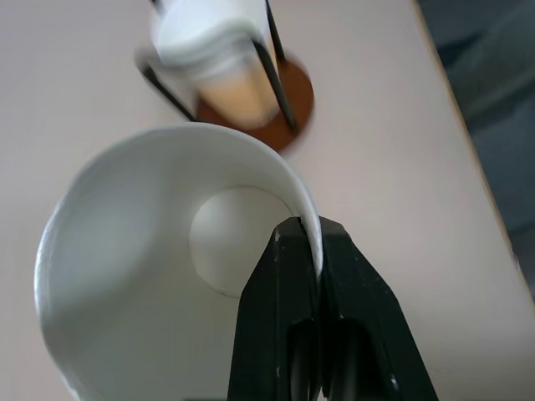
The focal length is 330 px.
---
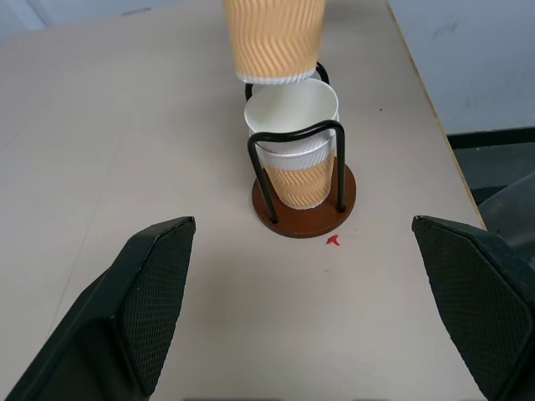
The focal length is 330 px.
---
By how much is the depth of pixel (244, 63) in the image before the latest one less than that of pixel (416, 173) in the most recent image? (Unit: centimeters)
11.9cm.
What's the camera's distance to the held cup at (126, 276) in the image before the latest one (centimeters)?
~10.6cm.
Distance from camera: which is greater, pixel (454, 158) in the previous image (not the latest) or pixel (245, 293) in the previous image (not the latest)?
Pixel (454, 158) in the previous image (not the latest).
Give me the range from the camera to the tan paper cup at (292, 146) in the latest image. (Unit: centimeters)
~23.1cm.
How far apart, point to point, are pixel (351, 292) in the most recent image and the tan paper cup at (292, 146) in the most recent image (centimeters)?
~12.5cm.
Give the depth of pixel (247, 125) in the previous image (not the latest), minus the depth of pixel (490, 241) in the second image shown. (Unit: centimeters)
18.8cm.
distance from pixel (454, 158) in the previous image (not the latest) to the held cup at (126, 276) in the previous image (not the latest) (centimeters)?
~22.5cm.
